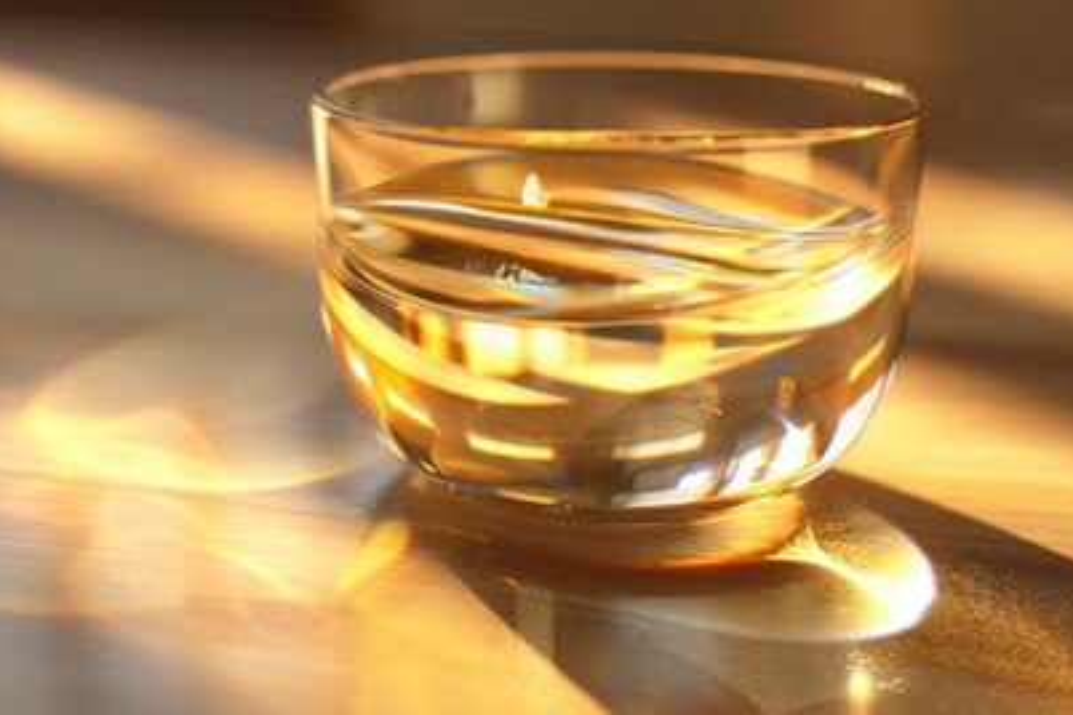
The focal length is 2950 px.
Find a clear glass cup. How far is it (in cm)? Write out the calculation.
Pixel: (617, 268)
Edge pixels: (324, 262), (911, 278)
Apparent size = √((911 − 324)² + (278 − 262)²) = 587 px
Real size ≈ 8.6 cm
Depth = focal length × real size ÷ apparent size = 2950 × 8.6 ÷ 587 = 43.2 cm
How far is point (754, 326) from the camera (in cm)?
42.5
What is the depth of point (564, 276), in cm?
42.8
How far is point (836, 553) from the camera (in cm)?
44.1
